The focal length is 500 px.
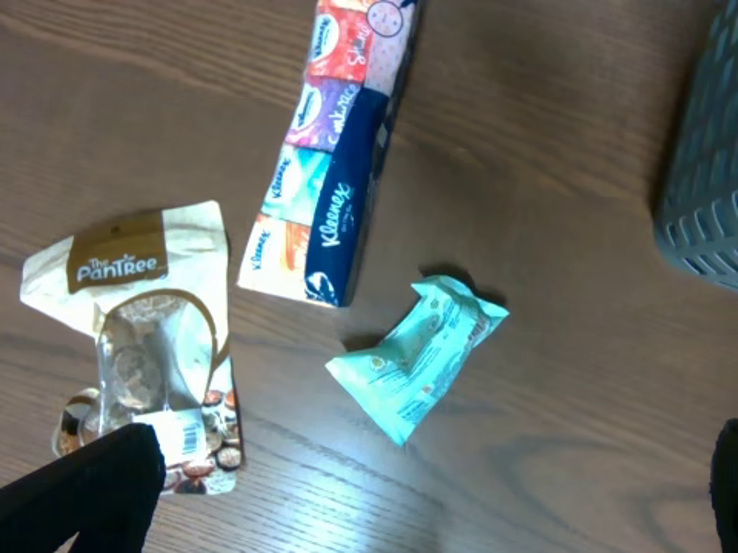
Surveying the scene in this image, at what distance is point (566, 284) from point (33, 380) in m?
0.435

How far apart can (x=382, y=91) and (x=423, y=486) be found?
0.976 feet

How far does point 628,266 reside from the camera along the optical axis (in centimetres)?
38.4

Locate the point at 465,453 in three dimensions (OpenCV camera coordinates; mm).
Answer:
(75, 138, 382)

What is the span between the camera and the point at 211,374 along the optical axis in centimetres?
39.7

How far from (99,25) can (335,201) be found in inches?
11.12

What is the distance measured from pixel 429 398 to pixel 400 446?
5.5 centimetres

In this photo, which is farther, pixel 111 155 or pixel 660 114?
pixel 111 155

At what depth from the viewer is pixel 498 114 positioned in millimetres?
404

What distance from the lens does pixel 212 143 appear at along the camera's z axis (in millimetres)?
421

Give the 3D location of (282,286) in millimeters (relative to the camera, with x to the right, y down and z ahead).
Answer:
(-60, 7, 350)

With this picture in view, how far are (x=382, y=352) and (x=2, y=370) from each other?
31.2 centimetres

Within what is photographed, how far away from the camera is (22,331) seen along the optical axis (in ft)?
1.378

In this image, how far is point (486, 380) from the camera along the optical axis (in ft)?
1.266

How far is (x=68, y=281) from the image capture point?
36.8 cm

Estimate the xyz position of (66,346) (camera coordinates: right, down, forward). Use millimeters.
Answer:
(-244, 57, 416)

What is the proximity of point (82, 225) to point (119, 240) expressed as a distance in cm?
6.0

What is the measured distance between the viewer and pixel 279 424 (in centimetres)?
39.6

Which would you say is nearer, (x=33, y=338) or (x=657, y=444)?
(x=657, y=444)

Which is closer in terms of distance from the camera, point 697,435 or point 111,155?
point 697,435

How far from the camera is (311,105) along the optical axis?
13.93 inches
